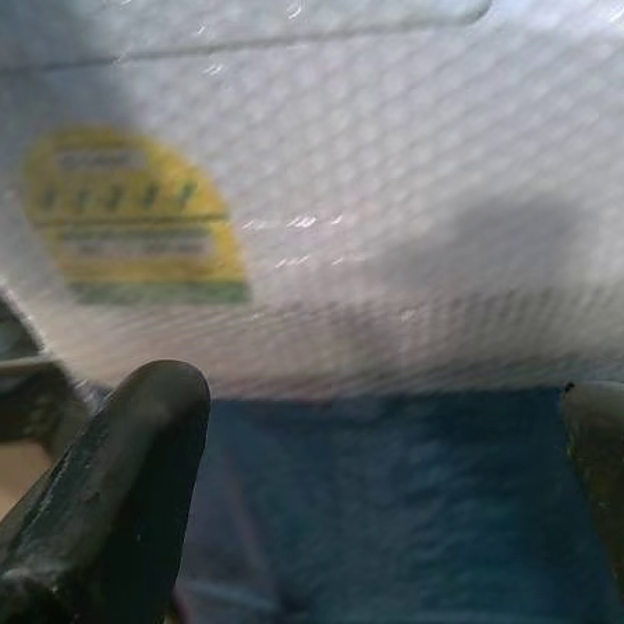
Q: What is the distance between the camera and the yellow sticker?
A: Looks like 0.21 metres.
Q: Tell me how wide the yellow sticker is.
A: Something like 0.08 metres.
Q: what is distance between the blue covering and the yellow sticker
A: ~0.24 metres
